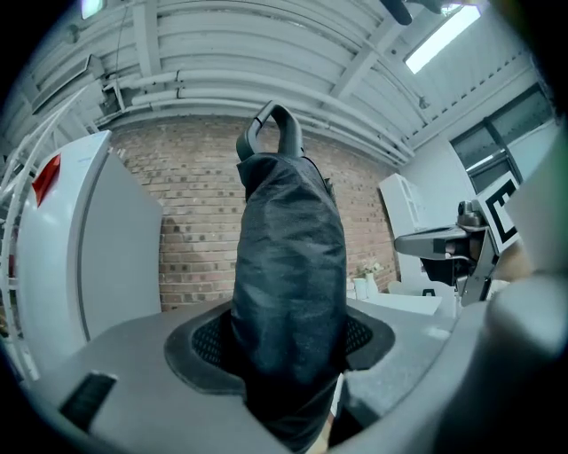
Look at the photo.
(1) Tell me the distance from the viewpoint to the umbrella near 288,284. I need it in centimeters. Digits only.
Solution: 7.0
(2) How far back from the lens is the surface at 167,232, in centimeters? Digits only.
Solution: 68.2
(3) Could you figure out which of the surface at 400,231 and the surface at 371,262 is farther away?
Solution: surface at 400,231
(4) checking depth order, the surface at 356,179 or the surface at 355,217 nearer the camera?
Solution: surface at 355,217
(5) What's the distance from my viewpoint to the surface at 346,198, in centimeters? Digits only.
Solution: 125.8
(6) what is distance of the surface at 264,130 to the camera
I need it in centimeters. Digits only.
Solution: 116.0
